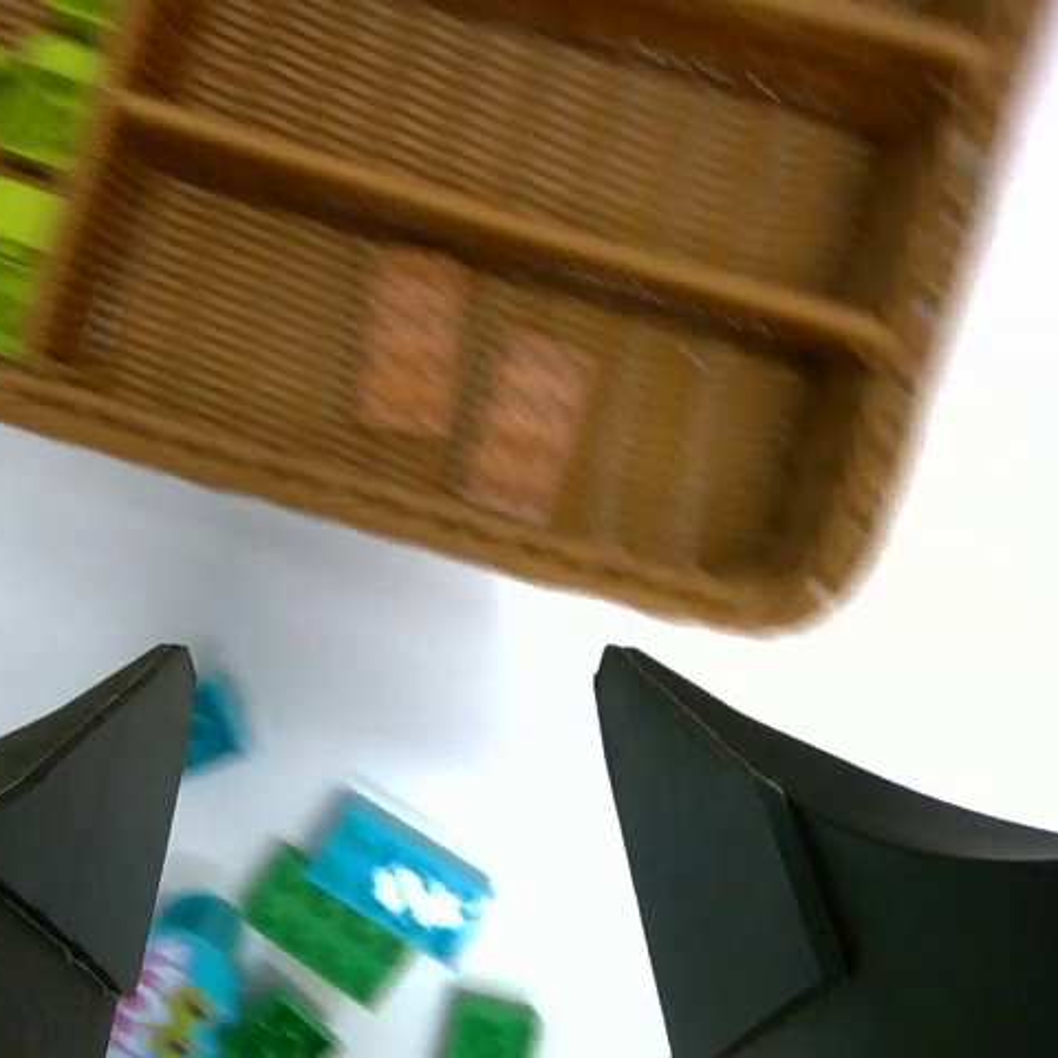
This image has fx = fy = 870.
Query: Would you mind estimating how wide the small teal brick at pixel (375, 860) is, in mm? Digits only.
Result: 34
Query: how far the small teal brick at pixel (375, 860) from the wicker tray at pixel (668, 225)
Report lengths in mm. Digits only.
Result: 255
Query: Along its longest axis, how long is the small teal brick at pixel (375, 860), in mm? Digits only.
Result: 65
